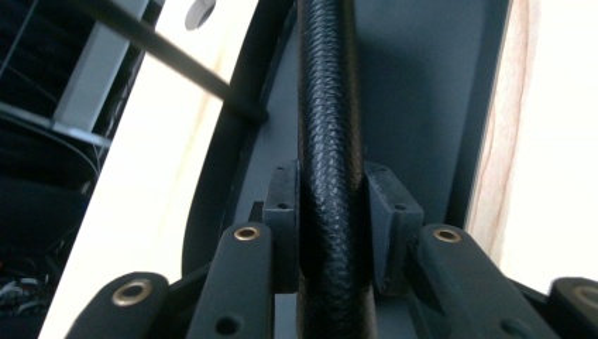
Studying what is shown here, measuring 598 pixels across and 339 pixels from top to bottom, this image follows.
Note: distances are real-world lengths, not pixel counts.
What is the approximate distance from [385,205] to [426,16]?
0.488ft

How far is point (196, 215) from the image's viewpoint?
19.4 cm

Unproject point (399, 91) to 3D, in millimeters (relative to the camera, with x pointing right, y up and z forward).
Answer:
(57, 45, 174)

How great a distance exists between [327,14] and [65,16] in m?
1.620

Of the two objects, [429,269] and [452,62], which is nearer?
[429,269]

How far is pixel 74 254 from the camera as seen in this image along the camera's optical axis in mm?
320

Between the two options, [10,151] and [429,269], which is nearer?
[429,269]

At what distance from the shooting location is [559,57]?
0.138 meters

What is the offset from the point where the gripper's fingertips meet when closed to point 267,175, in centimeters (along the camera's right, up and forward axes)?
(-3.1, 0.3, 9.3)

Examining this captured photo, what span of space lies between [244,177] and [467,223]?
0.141 meters

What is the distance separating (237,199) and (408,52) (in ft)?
0.471

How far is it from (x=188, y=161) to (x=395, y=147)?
0.175m

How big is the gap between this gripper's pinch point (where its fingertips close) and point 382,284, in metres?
0.043

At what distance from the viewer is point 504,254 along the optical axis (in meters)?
0.129

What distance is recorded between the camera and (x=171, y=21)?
354 millimetres

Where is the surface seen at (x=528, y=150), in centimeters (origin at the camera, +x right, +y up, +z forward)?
(10.1, 0.9, 13.4)

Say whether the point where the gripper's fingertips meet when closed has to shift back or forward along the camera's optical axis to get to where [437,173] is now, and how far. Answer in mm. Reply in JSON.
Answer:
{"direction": "forward", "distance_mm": 36}

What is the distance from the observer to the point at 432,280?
0.198 feet

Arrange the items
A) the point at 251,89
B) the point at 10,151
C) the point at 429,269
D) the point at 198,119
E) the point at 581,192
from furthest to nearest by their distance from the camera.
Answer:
the point at 10,151 → the point at 198,119 → the point at 251,89 → the point at 581,192 → the point at 429,269

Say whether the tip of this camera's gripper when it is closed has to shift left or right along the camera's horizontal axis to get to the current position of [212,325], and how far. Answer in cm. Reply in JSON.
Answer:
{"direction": "left", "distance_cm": 2.3}

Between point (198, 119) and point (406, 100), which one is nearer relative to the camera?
point (406, 100)

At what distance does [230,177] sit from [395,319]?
13.8cm

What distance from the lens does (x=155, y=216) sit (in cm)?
26.4

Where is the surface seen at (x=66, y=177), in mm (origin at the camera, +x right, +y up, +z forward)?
(-1166, -37, 1523)

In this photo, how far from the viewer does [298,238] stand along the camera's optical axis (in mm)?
79

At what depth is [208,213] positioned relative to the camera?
7.90 inches

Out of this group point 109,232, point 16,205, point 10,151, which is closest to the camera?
point 109,232
